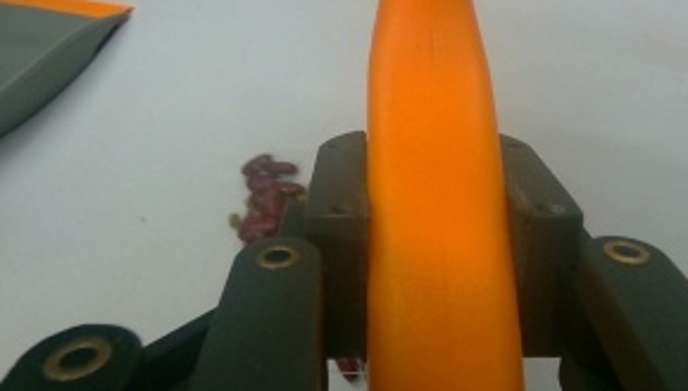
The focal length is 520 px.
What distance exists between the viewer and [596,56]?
20.4cm

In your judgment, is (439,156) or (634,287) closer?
(634,287)

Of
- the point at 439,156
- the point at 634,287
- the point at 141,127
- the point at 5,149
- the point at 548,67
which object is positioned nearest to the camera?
the point at 634,287

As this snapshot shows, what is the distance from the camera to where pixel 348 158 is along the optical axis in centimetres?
9.7

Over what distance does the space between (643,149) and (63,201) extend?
268mm

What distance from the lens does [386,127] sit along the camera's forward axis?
0.088m

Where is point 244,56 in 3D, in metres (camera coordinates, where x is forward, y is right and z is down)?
(0.273, -0.052, -0.073)

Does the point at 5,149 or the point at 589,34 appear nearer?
the point at 589,34

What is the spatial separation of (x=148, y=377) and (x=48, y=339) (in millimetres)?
12

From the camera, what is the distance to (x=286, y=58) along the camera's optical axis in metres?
0.262

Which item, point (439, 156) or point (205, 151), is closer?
point (439, 156)

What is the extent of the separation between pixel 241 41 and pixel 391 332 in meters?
0.235

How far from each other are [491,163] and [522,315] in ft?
0.082

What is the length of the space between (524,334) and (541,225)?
0.019 metres

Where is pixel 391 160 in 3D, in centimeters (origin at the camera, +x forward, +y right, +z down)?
(8.5, 0.8, -0.6)

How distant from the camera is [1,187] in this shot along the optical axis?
292mm

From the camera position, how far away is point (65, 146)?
0.289 metres

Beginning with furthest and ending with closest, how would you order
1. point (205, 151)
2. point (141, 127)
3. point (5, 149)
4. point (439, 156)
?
point (5, 149), point (141, 127), point (205, 151), point (439, 156)

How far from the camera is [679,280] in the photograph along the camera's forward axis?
0.064 m

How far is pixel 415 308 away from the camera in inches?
3.00

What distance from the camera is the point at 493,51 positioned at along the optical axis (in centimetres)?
22.3

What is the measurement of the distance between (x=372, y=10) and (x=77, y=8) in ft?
0.663

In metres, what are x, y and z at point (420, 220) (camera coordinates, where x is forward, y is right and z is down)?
(0.081, 0.012, 0.004)
